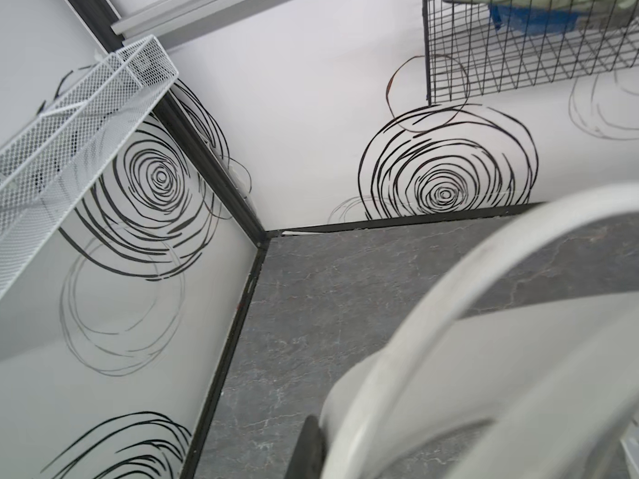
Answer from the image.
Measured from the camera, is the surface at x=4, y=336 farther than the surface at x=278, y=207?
No.
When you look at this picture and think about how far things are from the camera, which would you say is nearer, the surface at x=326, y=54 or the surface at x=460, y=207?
The surface at x=326, y=54.
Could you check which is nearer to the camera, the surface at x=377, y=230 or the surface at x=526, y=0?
The surface at x=526, y=0.
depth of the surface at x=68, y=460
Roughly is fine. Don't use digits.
Thirty-eight centimetres.
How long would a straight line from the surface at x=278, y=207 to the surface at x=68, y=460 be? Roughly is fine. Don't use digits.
Fifty-two centimetres.
